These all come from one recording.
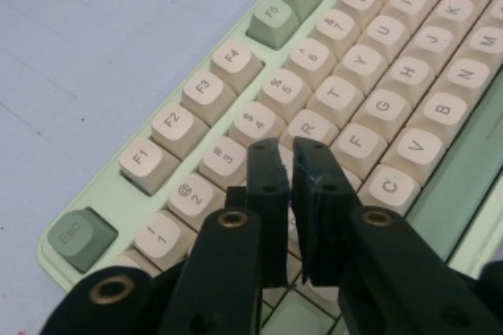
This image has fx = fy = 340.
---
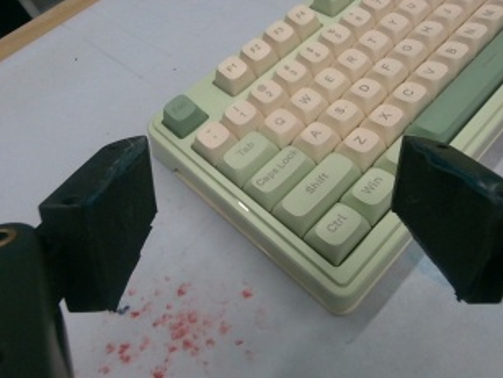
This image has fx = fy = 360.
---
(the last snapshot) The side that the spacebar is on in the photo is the right.
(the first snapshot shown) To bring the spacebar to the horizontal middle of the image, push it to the left.
